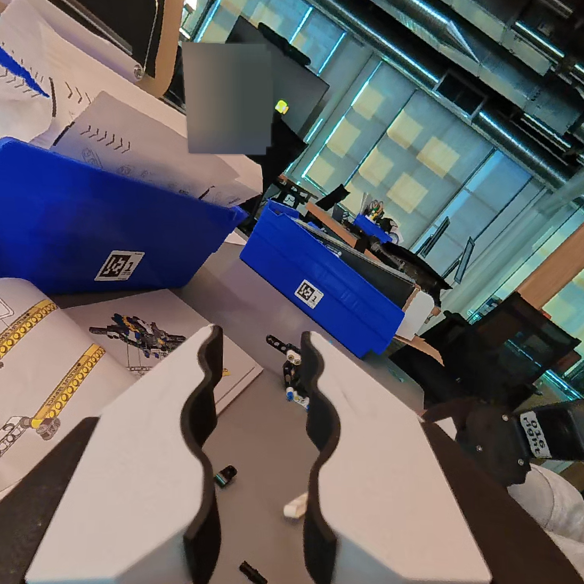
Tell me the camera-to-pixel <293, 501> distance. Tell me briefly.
Along the camera's viewing axis, pixel <293, 501> is 26.8 centimetres out.
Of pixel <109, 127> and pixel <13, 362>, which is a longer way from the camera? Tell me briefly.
Of pixel <109, 127> and pixel <13, 362>, the camera is farther from pixel <109, 127>.
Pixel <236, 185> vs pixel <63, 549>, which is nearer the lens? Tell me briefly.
The nearer to the camera, of pixel <236, 185> and pixel <63, 549>, is pixel <63, 549>.
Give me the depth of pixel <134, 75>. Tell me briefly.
Pixel <134, 75> sits 46.7 centimetres from the camera.
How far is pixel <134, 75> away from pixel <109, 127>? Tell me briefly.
The vector from pixel <134, 75> to pixel <109, 127> has a length of 25.7 centimetres.
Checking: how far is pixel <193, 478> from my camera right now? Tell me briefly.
The distance from the camera to pixel <193, 478> is 7.3 centimetres.
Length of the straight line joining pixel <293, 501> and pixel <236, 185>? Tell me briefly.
A straight line from pixel <293, 501> to pixel <236, 185> would be 26.3 centimetres long.
